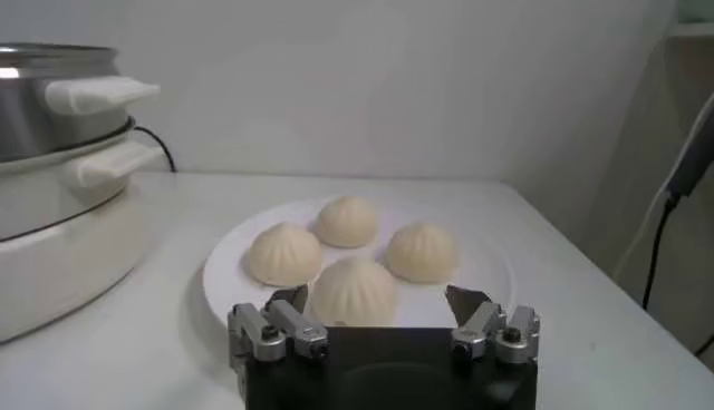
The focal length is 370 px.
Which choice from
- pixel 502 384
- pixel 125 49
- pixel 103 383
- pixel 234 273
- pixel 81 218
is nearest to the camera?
pixel 502 384

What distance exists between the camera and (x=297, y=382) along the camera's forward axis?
0.13m

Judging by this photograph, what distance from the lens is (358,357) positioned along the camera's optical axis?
142 millimetres

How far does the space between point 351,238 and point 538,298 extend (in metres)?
0.21

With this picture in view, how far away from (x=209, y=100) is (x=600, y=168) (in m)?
0.69

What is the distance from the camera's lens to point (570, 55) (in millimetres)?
574

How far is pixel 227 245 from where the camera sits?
1.277 feet

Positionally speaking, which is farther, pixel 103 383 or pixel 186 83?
pixel 186 83

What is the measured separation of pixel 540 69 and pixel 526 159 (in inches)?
5.94

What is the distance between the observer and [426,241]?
0.35 meters

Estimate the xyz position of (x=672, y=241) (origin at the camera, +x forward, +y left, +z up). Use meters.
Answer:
(0.643, -0.552, -0.061)

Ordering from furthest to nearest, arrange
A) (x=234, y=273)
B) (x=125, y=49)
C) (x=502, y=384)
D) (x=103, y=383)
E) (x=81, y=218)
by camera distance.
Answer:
(x=125, y=49), (x=234, y=273), (x=81, y=218), (x=103, y=383), (x=502, y=384)

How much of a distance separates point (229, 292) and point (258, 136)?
347 mm

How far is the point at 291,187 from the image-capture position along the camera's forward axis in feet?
2.05

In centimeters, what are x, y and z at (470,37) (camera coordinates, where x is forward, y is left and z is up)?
(56.1, -16.8, 26.1)

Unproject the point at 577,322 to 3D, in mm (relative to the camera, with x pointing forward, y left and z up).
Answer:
(353, -210, -113)

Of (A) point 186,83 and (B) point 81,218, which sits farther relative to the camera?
(A) point 186,83

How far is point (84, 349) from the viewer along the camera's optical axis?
302 millimetres

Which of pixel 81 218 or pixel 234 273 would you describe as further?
pixel 234 273

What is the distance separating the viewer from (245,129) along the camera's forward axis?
24.28 inches

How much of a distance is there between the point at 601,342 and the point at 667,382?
0.05 metres

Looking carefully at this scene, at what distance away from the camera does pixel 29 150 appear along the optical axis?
26.0cm

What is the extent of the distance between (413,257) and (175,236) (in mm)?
315
